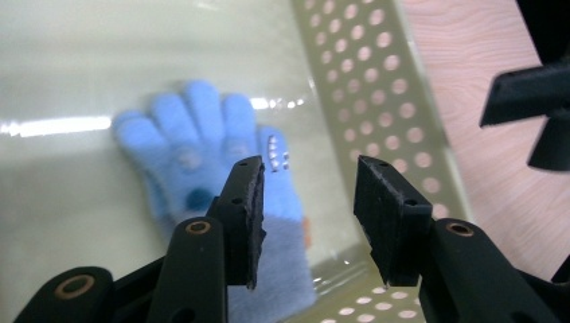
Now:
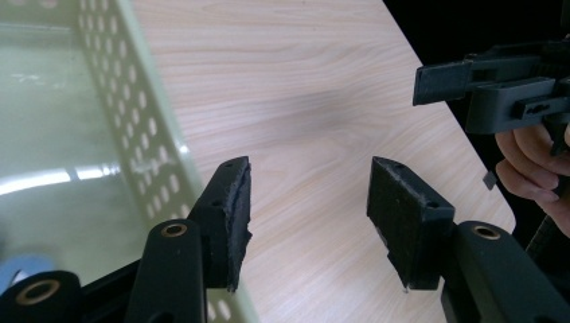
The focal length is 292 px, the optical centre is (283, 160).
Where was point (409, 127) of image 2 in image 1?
hidden
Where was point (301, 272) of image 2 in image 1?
hidden
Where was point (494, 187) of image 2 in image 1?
out of view
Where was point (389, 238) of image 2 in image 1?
on the gripper
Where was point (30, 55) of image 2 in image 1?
out of view
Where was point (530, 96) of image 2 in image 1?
moved
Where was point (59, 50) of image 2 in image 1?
out of view
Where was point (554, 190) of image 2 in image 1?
out of view
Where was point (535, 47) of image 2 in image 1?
moved
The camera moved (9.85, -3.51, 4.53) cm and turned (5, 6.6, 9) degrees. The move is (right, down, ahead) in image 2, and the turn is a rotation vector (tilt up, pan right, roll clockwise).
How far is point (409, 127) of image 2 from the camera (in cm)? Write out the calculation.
Match in image 1: hidden, so can't triangulate
Depth by eye ≈ 41.6 cm
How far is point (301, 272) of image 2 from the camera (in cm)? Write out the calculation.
Match in image 1: hidden, so can't triangulate
Depth by eye ≈ 23.1 cm
